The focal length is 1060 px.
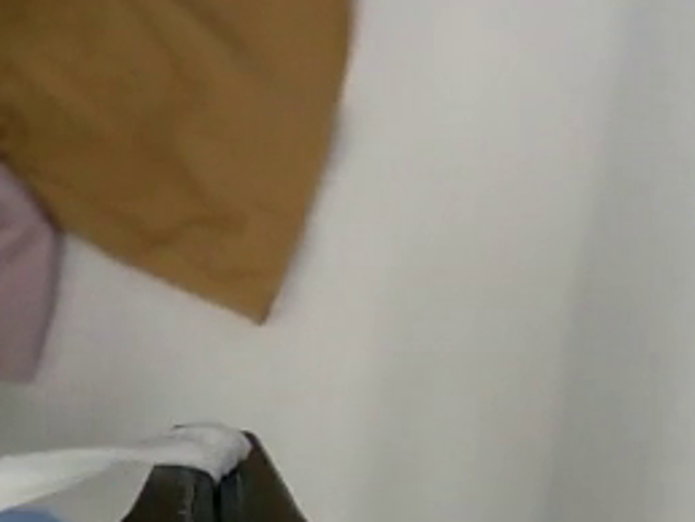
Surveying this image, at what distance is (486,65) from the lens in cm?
39.1

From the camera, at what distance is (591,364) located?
0.351m

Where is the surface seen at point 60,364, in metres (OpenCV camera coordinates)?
(-0.108, 0.039, 0.387)

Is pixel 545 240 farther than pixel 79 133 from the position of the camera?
No

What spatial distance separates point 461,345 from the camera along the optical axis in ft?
1.185

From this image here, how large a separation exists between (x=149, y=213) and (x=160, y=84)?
0.048m

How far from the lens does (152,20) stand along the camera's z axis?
1.290 ft

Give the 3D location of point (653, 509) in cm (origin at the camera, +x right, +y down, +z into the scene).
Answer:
(9.4, 7.7, 33.3)

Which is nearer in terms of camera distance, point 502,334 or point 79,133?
point 502,334

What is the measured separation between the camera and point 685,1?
384 millimetres

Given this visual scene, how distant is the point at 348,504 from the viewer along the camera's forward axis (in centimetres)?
35.1

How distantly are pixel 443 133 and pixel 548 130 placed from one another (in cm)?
3.6

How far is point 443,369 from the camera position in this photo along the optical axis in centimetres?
36.0

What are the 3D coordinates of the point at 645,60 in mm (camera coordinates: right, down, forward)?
(101, -69, 380)

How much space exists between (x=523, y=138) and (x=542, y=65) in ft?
0.093

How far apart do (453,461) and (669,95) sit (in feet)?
0.474

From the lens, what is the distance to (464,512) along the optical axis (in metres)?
0.344

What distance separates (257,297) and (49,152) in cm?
10.4

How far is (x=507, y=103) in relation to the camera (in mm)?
385

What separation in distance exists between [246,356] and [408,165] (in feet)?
0.294
